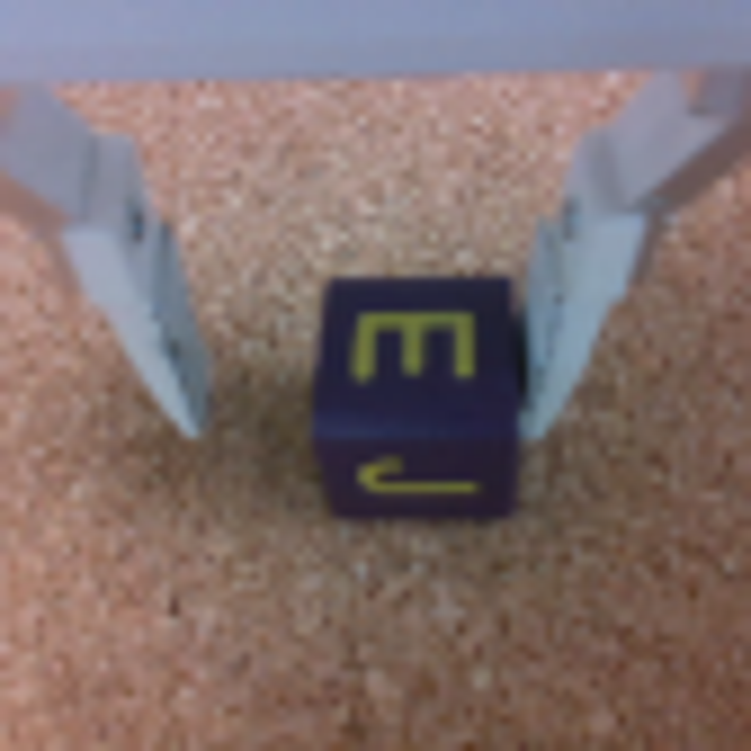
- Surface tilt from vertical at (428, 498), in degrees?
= 1
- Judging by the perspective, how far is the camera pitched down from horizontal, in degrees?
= 56
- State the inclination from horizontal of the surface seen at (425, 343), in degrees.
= 4
